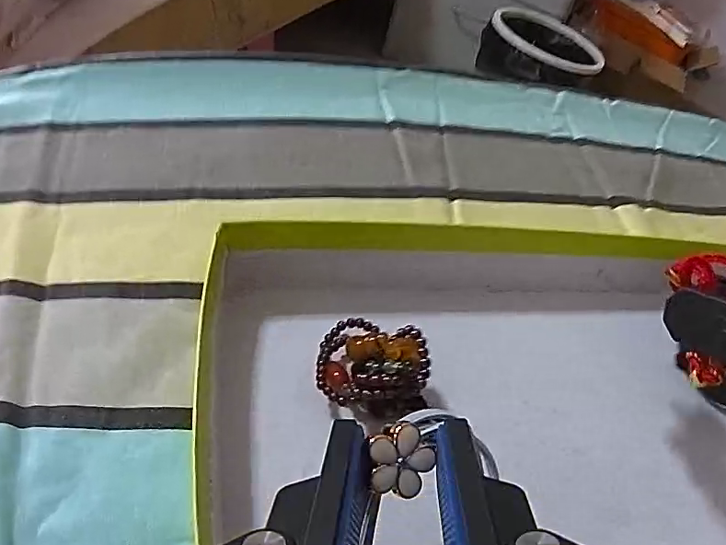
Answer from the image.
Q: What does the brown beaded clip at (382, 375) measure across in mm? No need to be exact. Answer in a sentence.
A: The breadth of the brown beaded clip at (382, 375) is about 35 mm.
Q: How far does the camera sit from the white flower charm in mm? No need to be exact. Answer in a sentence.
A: The distance between the camera and the white flower charm comes out to 118 mm.
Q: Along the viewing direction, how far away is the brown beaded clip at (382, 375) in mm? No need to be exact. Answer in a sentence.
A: The photo places the brown beaded clip at (382, 375) at a depth of 165 mm.
